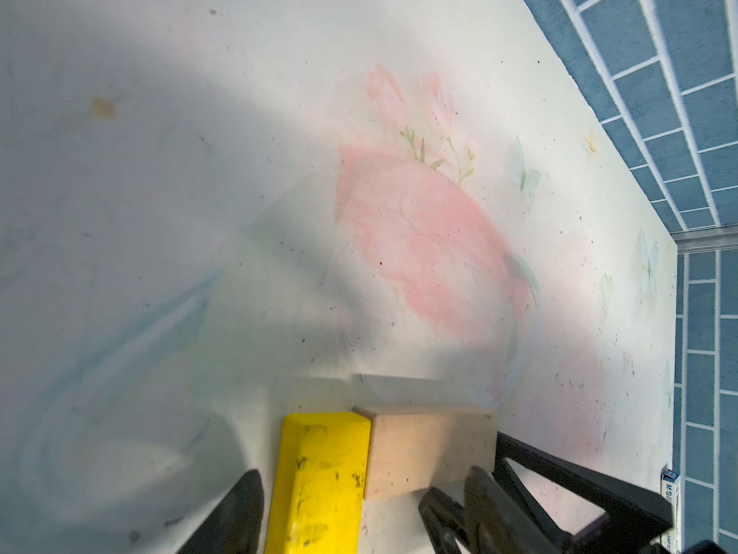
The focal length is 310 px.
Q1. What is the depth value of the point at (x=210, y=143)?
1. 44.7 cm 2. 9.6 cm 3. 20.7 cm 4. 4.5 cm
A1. 2. 9.6 cm

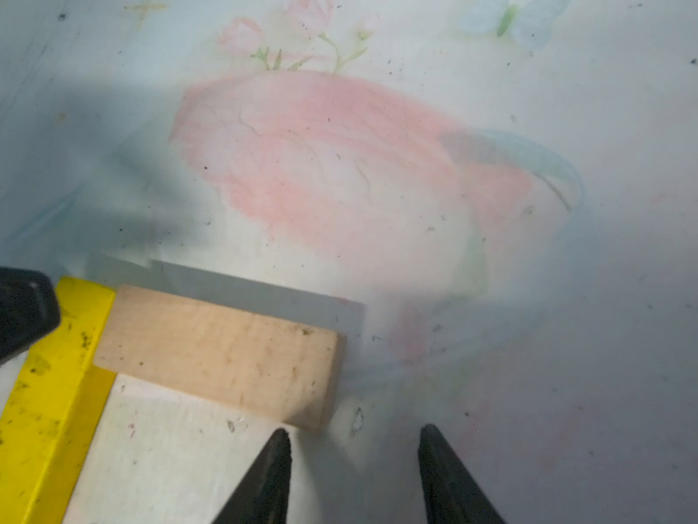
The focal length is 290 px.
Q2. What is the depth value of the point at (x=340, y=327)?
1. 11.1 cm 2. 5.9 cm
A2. 1. 11.1 cm

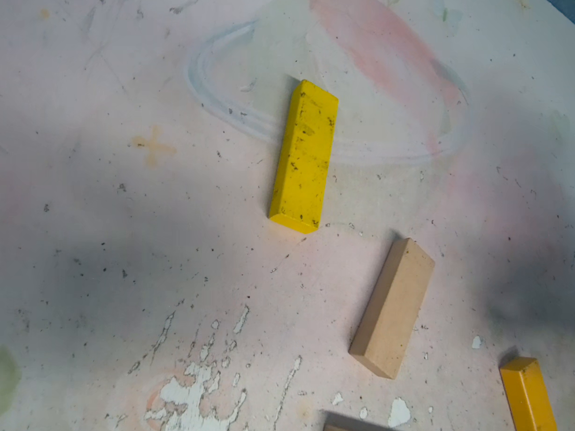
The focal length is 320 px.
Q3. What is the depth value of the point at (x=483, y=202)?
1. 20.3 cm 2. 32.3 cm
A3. 2. 32.3 cm

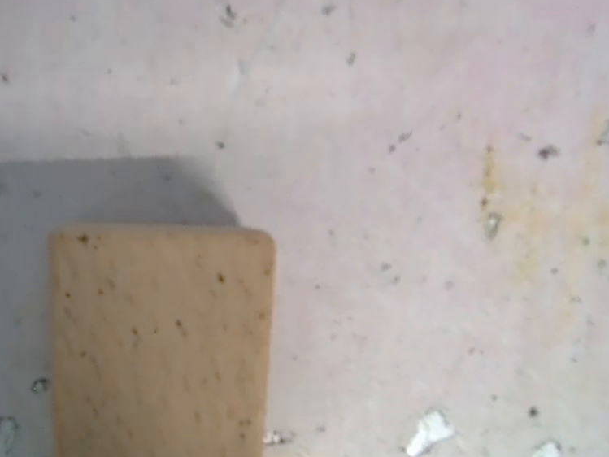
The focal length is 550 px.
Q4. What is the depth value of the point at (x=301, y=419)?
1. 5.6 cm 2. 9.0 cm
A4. 2. 9.0 cm

